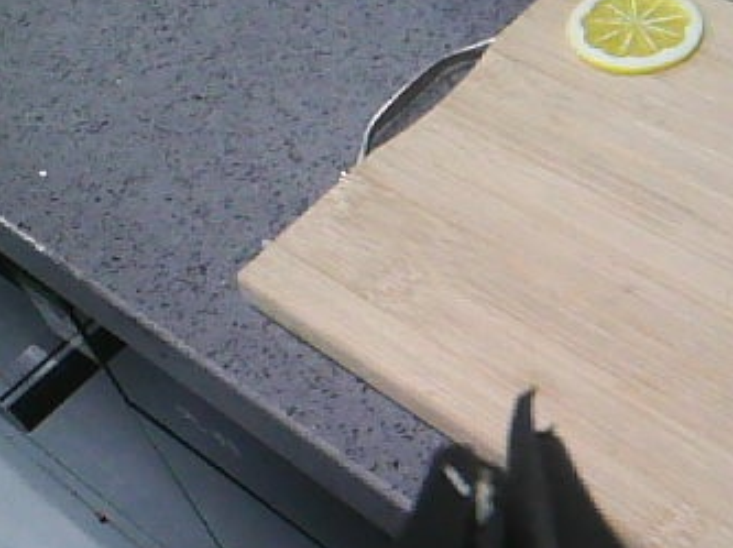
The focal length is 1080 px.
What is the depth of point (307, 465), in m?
0.391
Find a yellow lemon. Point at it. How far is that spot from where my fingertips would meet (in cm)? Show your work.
Where the fingertips would meet: at (509, 527), depth ~ 11.7 cm
Yellow lemon: at (632, 29), depth ~ 46.9 cm
Forward = object depth - fingertip depth = 46.9 - 11.7 = 35.2 cm
Right of the fingertips ~ 6.2 cm
Down from the fingertips ~ -11.8 cm
Distance = sqrt(forward**2 + right**2 + down**2) = sqrt(35.2**2 + 6.2**2 + (-11.8)**2) = 37.6 cm
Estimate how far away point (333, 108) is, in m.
0.482
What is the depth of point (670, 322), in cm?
37.4
